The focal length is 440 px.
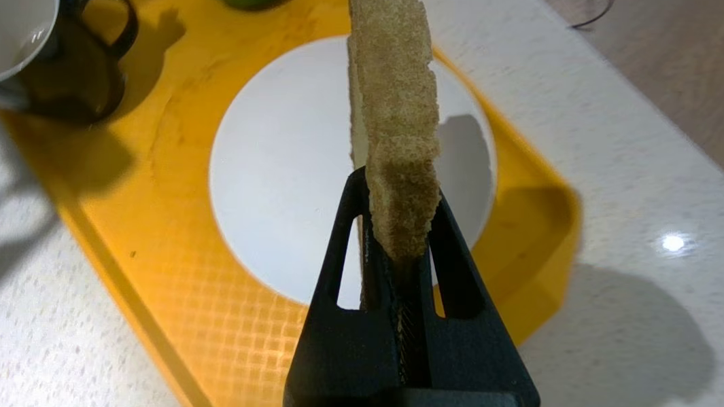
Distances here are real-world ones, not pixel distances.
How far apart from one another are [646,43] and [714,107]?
228 mm

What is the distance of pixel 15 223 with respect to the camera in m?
0.33

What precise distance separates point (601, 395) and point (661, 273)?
0.304ft

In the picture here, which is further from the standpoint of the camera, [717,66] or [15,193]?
[717,66]

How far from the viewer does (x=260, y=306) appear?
31.2 cm

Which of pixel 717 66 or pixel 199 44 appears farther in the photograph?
pixel 717 66

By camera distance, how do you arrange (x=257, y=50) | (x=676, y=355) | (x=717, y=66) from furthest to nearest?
(x=717, y=66)
(x=257, y=50)
(x=676, y=355)

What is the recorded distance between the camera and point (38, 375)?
1.003ft

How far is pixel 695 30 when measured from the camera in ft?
3.71

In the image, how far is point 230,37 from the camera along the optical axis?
1.180 ft

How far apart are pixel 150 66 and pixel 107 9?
51 mm

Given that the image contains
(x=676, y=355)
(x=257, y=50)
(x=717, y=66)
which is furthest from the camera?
(x=717, y=66)

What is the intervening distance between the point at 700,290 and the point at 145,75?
44.2cm

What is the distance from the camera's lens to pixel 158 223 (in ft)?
1.07

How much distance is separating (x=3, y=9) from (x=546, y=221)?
41.1cm

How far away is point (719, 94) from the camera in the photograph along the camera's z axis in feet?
3.45

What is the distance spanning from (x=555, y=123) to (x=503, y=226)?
8.8 centimetres

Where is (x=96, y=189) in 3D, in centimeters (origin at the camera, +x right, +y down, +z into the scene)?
(-20.8, -1.1, 33.4)

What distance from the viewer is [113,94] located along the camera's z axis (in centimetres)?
33.5

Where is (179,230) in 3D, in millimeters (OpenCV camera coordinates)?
(-138, 20, 326)

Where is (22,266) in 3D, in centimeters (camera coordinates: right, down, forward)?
(-26.0, 4.8, 32.3)

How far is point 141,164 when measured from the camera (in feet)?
1.11

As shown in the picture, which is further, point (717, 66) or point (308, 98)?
point (717, 66)
